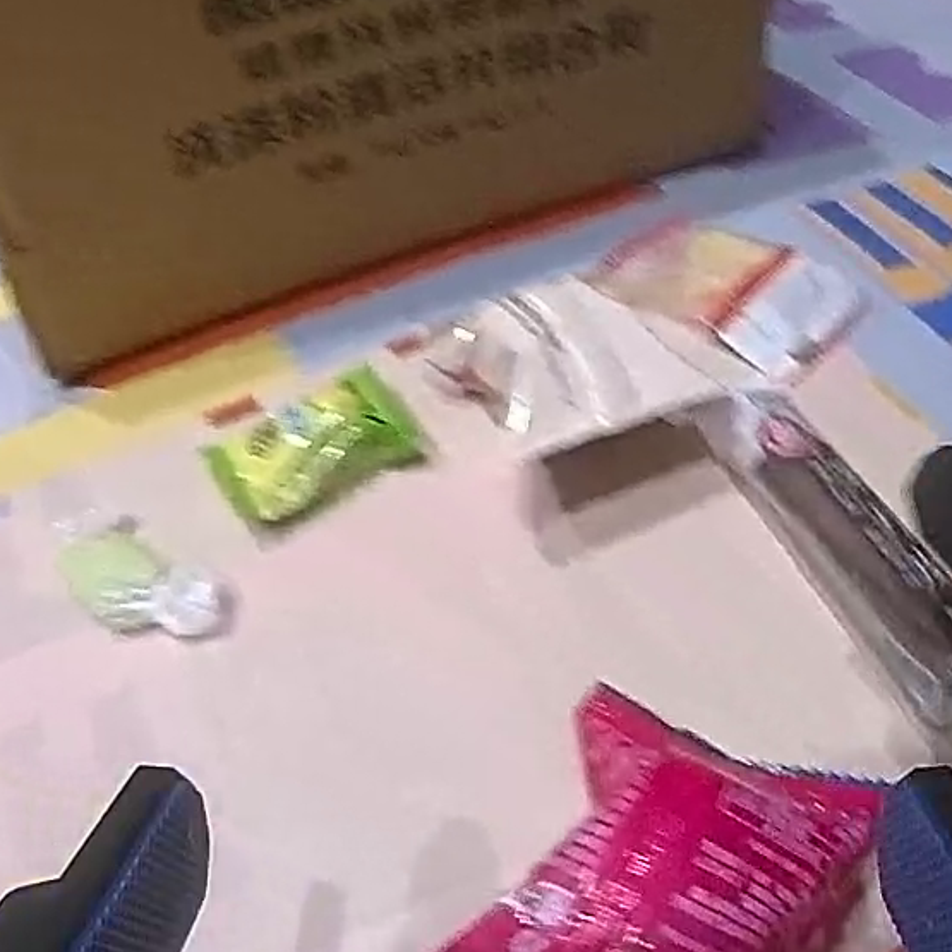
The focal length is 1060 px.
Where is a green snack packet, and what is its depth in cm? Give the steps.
Location: (301, 455)
Opposite edges: (226, 495), (404, 406)
Apparent span = √((404 - 226)² + (495 - 406)²) = 199 px
True span ≈ 4.5 cm
Depth = focal length · true span / apparent span = 1060 · 4.5 / 199 = 24.0 cm
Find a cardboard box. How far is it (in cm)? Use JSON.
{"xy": [254, 12], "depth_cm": 22.5}
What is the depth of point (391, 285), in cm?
29.1
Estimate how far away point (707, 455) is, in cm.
23.5
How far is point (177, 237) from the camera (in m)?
0.26
